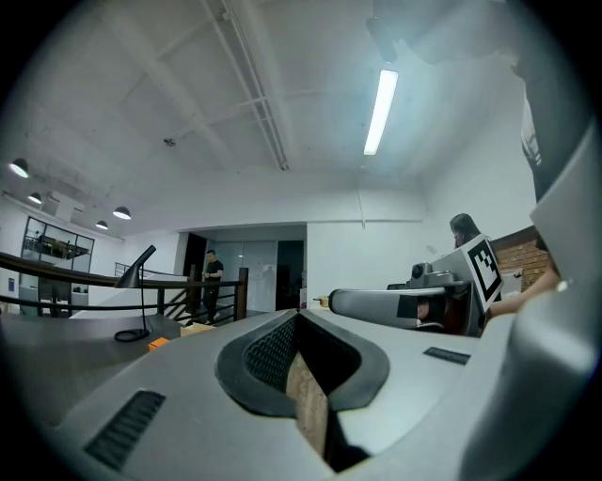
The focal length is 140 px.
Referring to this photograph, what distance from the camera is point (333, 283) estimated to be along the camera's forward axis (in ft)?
7.268

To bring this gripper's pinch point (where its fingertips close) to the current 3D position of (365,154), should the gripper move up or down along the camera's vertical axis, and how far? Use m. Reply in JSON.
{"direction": "up", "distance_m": 1.291}

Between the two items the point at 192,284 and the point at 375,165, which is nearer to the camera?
the point at 192,284

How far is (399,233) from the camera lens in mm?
2233

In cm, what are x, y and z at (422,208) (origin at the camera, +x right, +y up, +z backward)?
(246.0, 63.0, -224.6)

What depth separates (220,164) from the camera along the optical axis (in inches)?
111.20

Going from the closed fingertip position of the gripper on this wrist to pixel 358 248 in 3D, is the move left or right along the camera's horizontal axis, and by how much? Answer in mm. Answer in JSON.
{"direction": "right", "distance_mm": 1014}

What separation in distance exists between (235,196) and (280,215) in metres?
1.180

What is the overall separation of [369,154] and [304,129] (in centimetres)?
112.3

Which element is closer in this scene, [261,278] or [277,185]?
[277,185]

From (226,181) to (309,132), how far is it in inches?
86.58

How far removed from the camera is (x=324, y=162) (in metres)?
2.680

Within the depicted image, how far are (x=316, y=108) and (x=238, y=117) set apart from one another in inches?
50.24

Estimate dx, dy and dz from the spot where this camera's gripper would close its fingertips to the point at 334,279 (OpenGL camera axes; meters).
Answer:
(0.577, -0.598, -2.120)

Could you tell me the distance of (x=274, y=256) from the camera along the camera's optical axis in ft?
14.475

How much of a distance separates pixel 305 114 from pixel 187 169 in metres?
3.153

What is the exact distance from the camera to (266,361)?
0.213ft

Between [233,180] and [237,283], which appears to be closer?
[237,283]

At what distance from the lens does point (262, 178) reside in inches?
114.19

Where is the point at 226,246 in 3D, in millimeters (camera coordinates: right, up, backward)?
(-2549, -242, -4683)

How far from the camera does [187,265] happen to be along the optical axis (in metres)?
3.541

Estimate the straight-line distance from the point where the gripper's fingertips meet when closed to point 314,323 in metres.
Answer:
0.025

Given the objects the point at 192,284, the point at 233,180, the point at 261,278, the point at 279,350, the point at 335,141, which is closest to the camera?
the point at 279,350

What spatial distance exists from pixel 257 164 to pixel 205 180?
1.516 meters

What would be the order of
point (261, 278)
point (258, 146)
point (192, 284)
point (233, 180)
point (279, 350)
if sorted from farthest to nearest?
point (261, 278) → point (233, 180) → point (258, 146) → point (192, 284) → point (279, 350)

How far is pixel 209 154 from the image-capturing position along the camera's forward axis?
2.502 meters

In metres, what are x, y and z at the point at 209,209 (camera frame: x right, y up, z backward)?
(-2.057, 0.712, -2.922)
